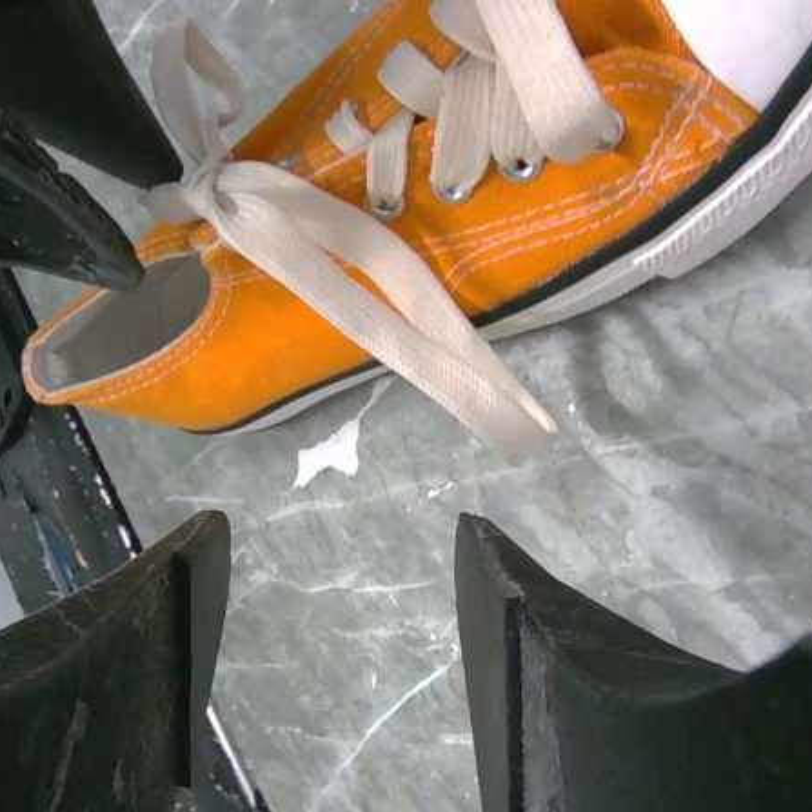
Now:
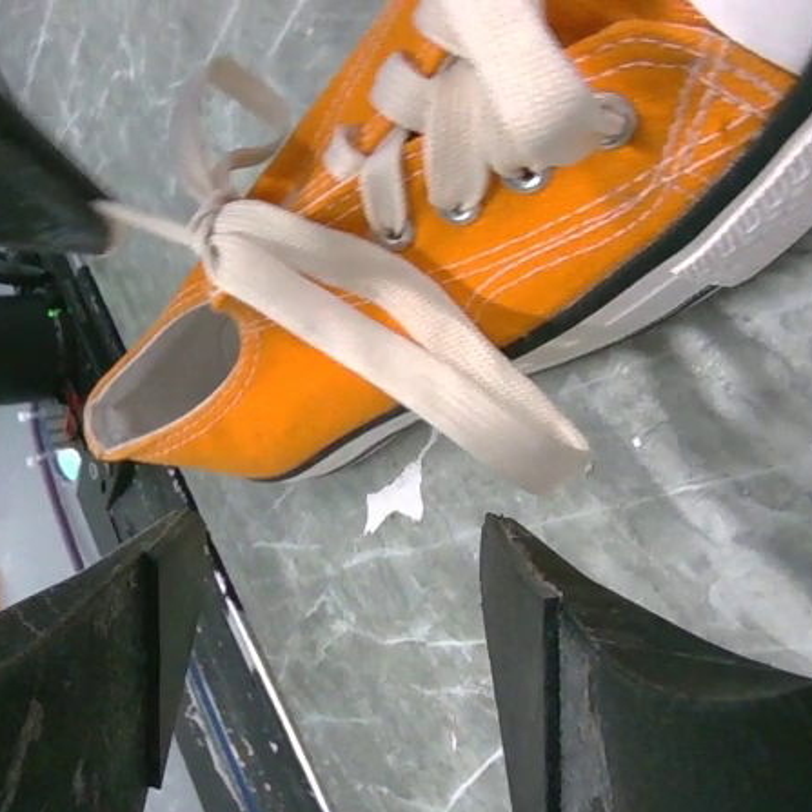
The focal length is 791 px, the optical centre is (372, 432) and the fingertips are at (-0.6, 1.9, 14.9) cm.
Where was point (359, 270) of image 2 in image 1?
[354, 238]
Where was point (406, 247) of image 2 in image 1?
[395, 219]
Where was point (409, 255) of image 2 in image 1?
[397, 226]
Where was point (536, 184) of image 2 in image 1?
[528, 175]
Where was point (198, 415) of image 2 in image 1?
[154, 363]
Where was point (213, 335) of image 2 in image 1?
[177, 286]
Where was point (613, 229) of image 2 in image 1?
[590, 221]
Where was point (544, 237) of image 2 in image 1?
[527, 221]
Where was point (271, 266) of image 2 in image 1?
[277, 227]
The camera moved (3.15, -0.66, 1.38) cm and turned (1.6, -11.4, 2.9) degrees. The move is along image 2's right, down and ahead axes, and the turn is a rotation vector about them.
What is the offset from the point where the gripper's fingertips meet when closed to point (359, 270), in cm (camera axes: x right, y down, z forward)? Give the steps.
Same point in image 1: (354, 238)
Lens distortion: small
Without the rotation = (354, 238) rotated by (-1.6, 11.4, -2.9) degrees = (503, 256)
Disparity in x = 503 − 359 = 144 px
Pixels from centre = 503 − 372 = 131 px
Depth = (focal length × move right − pixels from centre × move ahead) ÷ disparity = (791 × 3.15 − 131 × 1.38) ÷ 144 = (2491.65 − 180.78) ÷ 144 = 2310.87 ÷ 144 = 16.0 cm
Right of the camera = (x − centre x) × depth ÷ focal length = (359 − 372) × 16.0 ÷ 791 = -0.3 cm
Down from the camera = (y − centre y) × depth ÷ focal length = (270 − 432) × 16.0 ÷ 791 = -3.3 cm
Offset = (right, down, depth) − fingertips = (-0.3, -3.3, 16.0) − (-0.6, 1.9, 14.9) = (0.3, -5.2, 1.1) cm
Would closing now pinch that exact spot? no
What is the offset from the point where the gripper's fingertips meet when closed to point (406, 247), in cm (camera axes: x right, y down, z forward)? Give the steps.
Same point in image 1: (395, 219)
Lens distortion: small
Without the rotation = (395, 219) rotated by (-1.6, 11.4, -2.9) degrees = (544, 233)
Disparity in x = 544 − 406 = 138 px
Pixels from centre = 544 − 372 = 172 px
Depth = (focal length × move right − pixels from centre × move ahead) ÷ disparity = (791 × 3.15 − 172 × 1.38) ÷ 138 = (2491.65 − 237.36) ÷ 138 = 2254.29 ÷ 138 = 16.3 cm
Right of the camera = (x − centre x) × depth ÷ focal length = (406 − 372) × 16.3 ÷ 791 = 0.7 cm
Down from the camera = (y − centre y) × depth ÷ focal length = (247 − 432) × 16.3 ÷ 791 = -3.8 cm
Offset = (right, down, depth) − fingertips = (0.7, -3.8, 16.3) − (-0.6, 1.9, 14.9) = (1.3, -5.7, 1.4) cm
Would closing now pinch that exact spot? no
